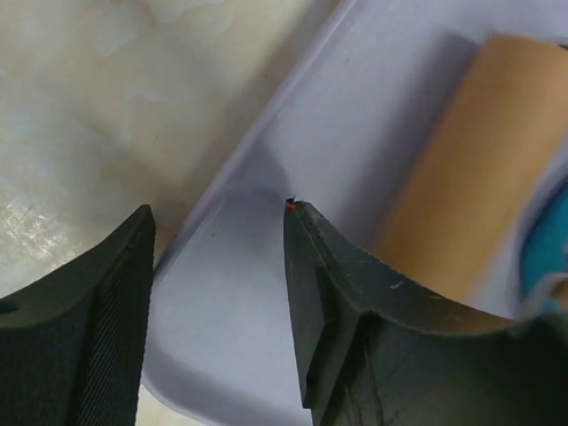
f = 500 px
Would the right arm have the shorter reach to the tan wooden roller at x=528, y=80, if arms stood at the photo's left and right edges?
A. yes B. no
A.
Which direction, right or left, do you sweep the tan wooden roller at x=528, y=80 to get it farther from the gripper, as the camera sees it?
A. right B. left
A.
